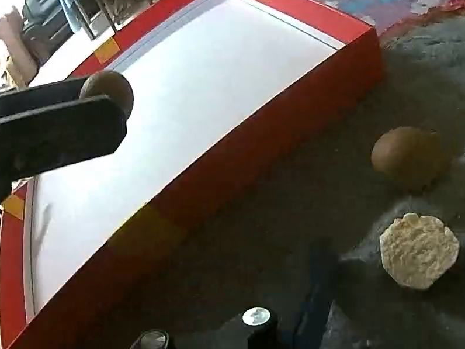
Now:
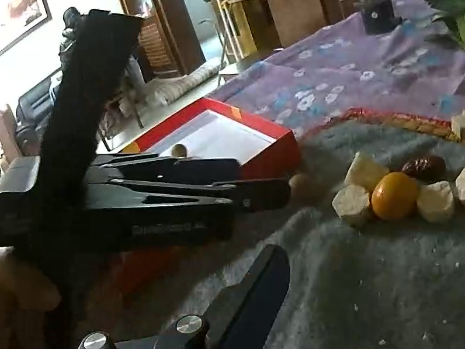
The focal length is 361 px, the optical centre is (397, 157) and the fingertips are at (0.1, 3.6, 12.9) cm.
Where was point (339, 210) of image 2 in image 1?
out of view
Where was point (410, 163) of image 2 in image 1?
out of view
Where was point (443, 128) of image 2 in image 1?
out of view
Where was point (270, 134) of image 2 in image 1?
[327, 30]
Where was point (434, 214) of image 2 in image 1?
out of view
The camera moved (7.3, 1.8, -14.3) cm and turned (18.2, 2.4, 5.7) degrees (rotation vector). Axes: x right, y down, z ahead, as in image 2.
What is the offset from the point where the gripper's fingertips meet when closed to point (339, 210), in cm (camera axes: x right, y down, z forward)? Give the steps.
Match in image 1: out of view, so can't triangulate
Depth by eye ≈ 23.9 cm
Right of the camera = (x - centre x) * depth / focal length = (339 - 397) * 23.9 / 361 = -3.8 cm
Down from the camera = (y - centre y) * depth / focal length = (210 - 157) * 23.9 / 361 = 3.5 cm
Offset = (right, down, depth) - fingertips = (-3.8, 3.5, 23.9) - (0.1, 3.6, 12.9) = (-3.9, -0.1, 11.0) cm
Between the fingers? no
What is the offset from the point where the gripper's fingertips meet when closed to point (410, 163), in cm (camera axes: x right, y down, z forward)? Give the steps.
Match in image 1: out of view, so can't triangulate
Depth by eye ≈ 27.0 cm
Right of the camera = (x - centre x) * depth / focal length = (410 - 397) * 27.0 / 361 = 1.0 cm
Down from the camera = (y - centre y) * depth / focal length = (163 - 157) * 27.0 / 361 = 0.4 cm
Offset = (right, down, depth) - fingertips = (1.0, 0.4, 27.0) - (0.1, 3.6, 12.9) = (0.9, -3.2, 14.1) cm
Between the fingers? no
